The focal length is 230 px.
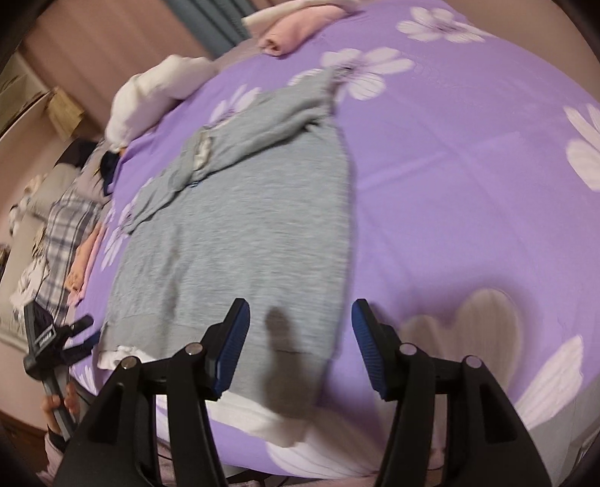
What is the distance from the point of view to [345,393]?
0.11 m

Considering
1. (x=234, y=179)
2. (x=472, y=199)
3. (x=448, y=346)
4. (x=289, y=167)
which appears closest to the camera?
(x=448, y=346)

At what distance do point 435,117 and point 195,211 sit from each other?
291mm

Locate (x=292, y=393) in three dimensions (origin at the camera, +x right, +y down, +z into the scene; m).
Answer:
(-0.004, 0.085, 0.113)

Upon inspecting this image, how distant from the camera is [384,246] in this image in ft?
0.46

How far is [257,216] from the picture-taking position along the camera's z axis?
20.5cm

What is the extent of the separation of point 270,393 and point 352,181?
0.529 ft

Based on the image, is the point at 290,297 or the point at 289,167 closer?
the point at 290,297

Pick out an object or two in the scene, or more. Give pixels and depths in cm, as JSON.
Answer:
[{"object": "grey sweater", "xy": [241, 233], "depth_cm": 20.6}]

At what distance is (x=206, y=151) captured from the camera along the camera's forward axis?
327mm

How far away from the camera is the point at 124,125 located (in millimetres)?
530

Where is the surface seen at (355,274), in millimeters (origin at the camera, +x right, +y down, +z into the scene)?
(34, 19, 140)

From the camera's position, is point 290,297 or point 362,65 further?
point 362,65

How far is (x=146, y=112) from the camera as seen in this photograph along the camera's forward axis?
0.53 m

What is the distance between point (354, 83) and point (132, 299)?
0.43 m

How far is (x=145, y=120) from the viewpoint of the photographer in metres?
0.56

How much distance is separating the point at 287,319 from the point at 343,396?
5.8 cm

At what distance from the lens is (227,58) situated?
2.533 ft
